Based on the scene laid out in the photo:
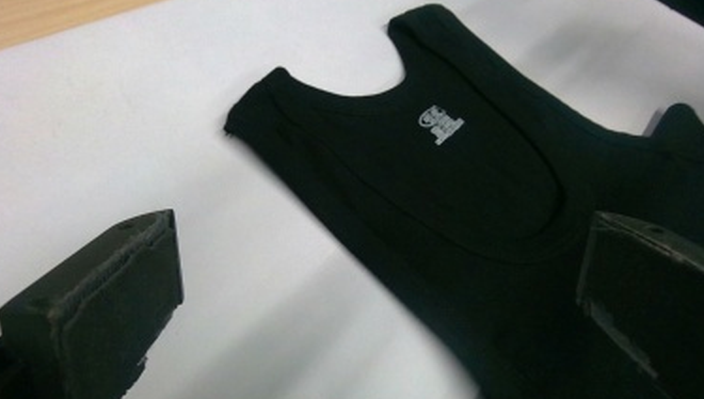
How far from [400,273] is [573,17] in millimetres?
345

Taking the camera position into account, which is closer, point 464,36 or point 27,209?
point 27,209

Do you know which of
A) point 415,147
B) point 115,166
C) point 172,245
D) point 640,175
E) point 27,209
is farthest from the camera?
point 640,175

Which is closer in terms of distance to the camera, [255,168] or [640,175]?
[255,168]

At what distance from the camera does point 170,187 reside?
192mm

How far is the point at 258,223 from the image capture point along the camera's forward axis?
0.635ft

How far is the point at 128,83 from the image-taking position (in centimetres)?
21.8

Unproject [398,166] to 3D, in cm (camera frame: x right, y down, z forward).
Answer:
(2.6, -1.9, 23.2)

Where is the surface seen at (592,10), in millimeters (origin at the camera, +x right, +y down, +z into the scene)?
(241, -191, 412)

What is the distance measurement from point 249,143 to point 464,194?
0.122 m

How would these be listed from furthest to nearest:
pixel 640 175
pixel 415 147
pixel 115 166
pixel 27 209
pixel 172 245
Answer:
pixel 640 175, pixel 415 147, pixel 115 166, pixel 27 209, pixel 172 245

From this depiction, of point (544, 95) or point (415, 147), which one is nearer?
point (415, 147)

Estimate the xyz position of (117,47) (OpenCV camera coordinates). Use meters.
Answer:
(-0.136, -0.088, 0.231)

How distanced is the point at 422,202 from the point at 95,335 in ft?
0.595

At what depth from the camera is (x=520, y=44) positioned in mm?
342

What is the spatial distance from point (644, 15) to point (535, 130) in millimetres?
283

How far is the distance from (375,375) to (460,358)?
0.040 m

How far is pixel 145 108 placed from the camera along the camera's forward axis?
8.38 inches

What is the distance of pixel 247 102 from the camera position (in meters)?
0.228

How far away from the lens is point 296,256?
189 millimetres

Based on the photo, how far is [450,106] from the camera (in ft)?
0.895

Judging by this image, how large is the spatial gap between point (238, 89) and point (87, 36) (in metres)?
0.092

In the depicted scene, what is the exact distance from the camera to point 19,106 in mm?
195
